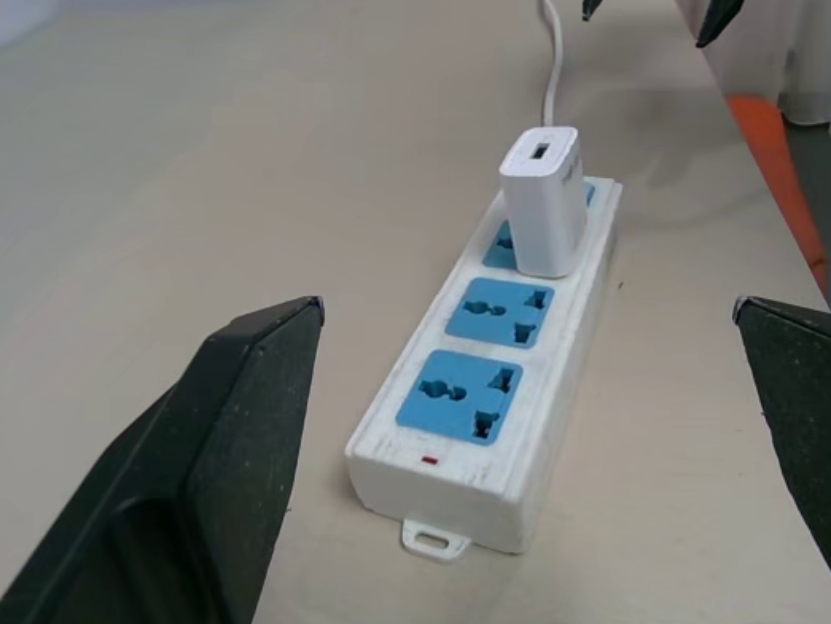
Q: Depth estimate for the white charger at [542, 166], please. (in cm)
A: 22.5 centimeters
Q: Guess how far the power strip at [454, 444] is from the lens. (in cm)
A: 19.6 centimeters
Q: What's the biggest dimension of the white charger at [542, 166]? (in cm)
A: 6.0 centimeters
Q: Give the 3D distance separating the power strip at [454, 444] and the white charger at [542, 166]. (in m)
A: 0.102 meters
